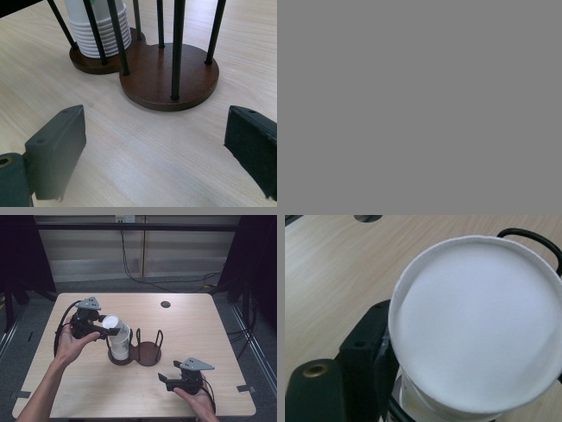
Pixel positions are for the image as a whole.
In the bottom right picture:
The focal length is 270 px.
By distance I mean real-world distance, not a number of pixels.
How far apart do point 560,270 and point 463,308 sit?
0.632 feet

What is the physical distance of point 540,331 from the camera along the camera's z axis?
0.08 metres

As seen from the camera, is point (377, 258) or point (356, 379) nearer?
point (356, 379)

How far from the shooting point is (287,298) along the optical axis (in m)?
0.36

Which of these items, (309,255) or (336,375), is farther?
(309,255)

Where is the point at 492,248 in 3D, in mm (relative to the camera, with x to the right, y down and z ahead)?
(22, -22, 82)

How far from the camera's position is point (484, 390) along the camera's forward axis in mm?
73

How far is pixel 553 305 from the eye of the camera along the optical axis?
7.8 cm

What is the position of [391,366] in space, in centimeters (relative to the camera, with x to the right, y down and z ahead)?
(-1.0, 1.5, 8.4)

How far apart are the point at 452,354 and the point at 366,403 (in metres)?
0.03

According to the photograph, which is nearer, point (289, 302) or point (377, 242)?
point (289, 302)

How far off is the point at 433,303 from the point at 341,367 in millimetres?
30

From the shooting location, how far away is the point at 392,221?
0.44m

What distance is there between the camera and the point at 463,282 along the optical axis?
3.18 inches

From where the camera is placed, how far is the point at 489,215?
0.45 metres

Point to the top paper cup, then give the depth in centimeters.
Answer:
(480, 321), 7.8 centimeters

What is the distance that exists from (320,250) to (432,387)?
1.273 feet

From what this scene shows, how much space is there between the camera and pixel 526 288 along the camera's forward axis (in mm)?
79
